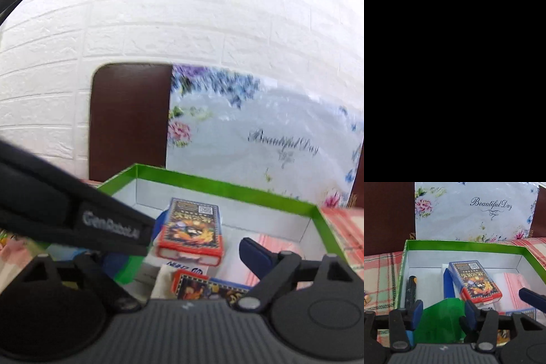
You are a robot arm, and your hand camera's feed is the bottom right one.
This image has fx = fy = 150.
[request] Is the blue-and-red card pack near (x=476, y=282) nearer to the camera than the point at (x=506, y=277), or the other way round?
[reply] the blue-and-red card pack near (x=476, y=282)
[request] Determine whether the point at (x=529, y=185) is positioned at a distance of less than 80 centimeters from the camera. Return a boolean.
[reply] true
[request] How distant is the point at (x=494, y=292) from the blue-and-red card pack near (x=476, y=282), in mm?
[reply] 32 millimeters
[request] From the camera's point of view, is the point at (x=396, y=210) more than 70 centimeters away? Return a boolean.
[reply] false
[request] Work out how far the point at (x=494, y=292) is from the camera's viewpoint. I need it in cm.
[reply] 21.0 centimeters
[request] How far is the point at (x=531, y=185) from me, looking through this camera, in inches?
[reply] 16.1 inches
